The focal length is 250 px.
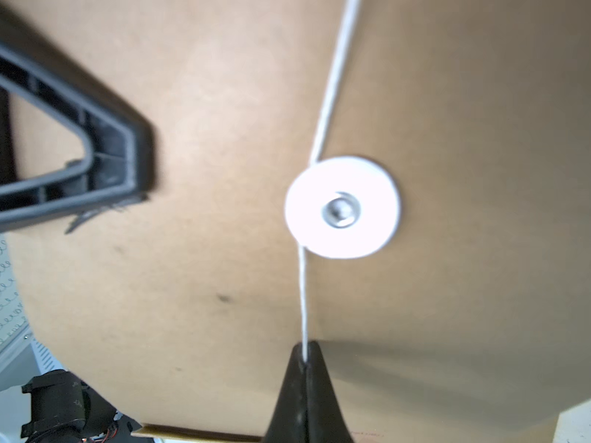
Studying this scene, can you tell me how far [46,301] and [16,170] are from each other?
0.05 m

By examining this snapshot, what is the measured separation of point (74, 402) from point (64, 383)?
0.03 meters

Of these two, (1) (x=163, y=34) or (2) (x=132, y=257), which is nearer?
(1) (x=163, y=34)

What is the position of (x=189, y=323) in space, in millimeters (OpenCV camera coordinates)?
(-38, 34, 91)

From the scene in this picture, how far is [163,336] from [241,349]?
1.24 inches

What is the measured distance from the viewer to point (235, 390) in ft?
0.38

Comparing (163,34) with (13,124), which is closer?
(163,34)

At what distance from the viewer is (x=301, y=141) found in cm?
5.1

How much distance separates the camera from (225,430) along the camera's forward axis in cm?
15.1

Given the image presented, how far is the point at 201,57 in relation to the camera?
4.8 centimetres

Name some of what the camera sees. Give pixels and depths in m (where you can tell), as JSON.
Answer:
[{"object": "white disc", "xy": [342, 207], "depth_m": 0.054}, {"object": "string", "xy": [330, 77]}]

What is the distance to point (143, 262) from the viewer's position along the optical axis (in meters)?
0.08

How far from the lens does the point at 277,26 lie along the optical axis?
0.138ft

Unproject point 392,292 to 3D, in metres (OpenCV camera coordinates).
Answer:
(0.027, 0.018, 0.068)

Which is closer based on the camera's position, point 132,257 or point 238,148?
point 238,148

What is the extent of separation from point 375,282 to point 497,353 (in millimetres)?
46

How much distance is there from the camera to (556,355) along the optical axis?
0.235 feet

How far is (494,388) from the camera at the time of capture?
3.34 inches
